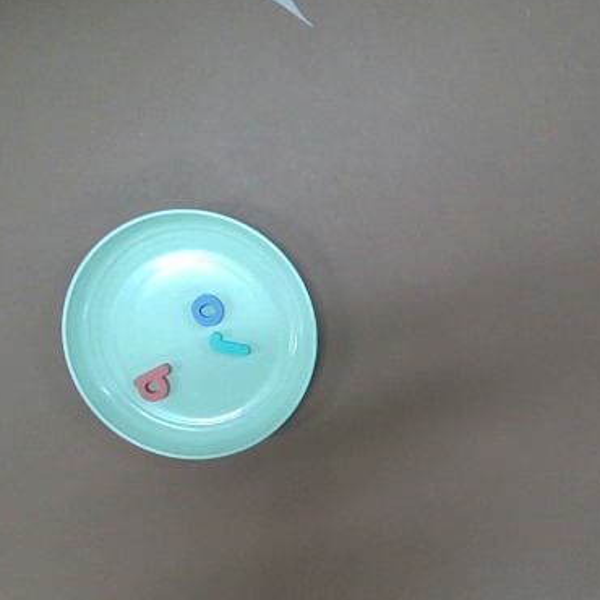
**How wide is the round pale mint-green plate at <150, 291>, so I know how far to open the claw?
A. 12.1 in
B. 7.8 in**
B.

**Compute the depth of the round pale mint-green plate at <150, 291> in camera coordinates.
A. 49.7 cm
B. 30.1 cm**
A.

